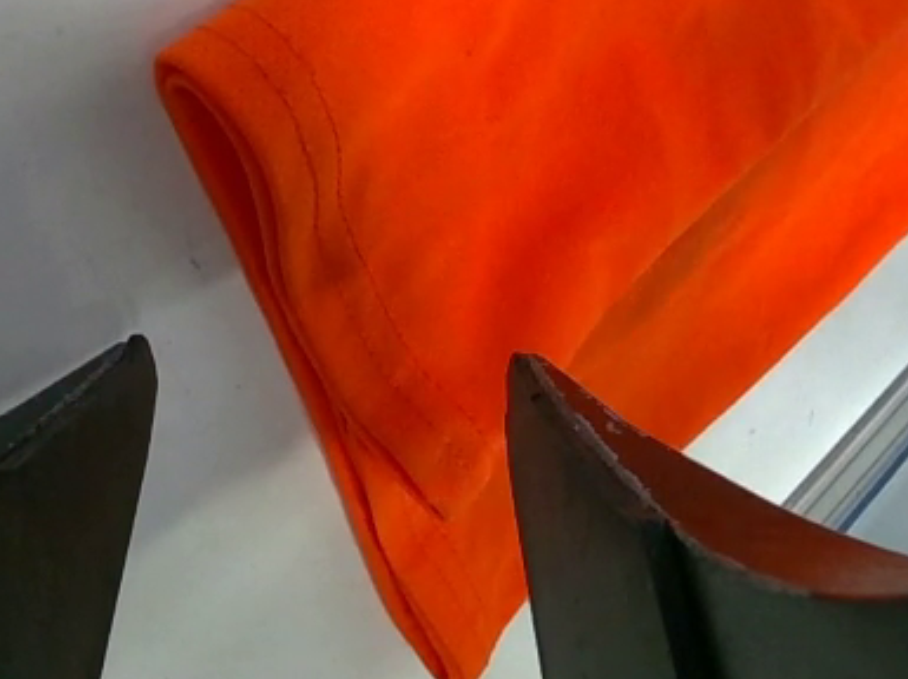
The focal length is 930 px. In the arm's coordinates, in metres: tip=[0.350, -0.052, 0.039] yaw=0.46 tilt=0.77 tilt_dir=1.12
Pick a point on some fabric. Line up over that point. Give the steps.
Fabric: pixel (607, 95)
Where the gripper would land: (231, 296)
Offset right in the image ≈ 0.088 m
Offset up in the image ≈ 0.028 m
Image right, in the arm's axes = (cos(yaw), sin(yaw)) = (cos(0.46), sin(0.46)) = (0.896, 0.444)
Image up, in the arm's axes = (-sin(yaw), cos(yaw)) = (-0.444, 0.896)
Move = offset right * image right + offset up * image up = 0.088 * (0.896, 0.444) + 0.028 * (-0.444, 0.896) = (0.066, 0.064) m
Target = tip + move = (0.350, -0.052) + (0.066, 0.064) = (0.416, 0.012) m
Distance to move = sqrt(0.066^2 + 0.064^2) = 0.092 m
Already lined up (within 0.02 m)? 0.092 >= 0.02, so no
